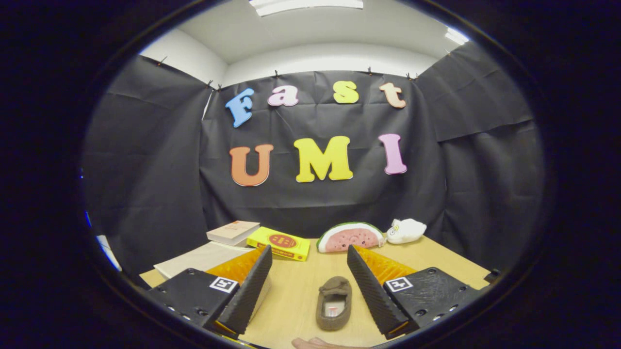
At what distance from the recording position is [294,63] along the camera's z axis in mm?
1151

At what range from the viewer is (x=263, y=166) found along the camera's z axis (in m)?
1.03

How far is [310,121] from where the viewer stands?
1031mm

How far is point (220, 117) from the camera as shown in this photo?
43.81 inches

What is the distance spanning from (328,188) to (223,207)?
0.77 metres

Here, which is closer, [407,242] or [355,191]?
[407,242]

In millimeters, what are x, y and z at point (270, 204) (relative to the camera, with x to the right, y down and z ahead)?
(-292, 209, 984)

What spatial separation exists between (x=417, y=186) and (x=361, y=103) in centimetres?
80.8

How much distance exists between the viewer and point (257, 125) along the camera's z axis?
107.7cm

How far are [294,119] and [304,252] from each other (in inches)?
37.66

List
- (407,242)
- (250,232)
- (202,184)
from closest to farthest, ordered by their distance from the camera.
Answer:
(407,242), (250,232), (202,184)

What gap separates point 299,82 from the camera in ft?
3.55

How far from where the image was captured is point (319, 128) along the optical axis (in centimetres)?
102.1

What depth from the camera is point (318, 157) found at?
100.4 cm

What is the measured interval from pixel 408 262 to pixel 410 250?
0.10 meters

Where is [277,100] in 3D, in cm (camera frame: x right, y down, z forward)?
(-29.6, -69.6, 107.6)

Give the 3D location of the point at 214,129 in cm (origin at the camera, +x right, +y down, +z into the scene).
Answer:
(-86.9, -47.3, 108.1)

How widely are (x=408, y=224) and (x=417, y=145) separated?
0.70m

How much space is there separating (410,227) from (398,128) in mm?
789

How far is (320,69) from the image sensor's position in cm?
110.5

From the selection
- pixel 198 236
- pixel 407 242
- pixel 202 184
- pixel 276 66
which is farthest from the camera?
pixel 276 66

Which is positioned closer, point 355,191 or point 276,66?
point 355,191

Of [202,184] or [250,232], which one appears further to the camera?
[202,184]
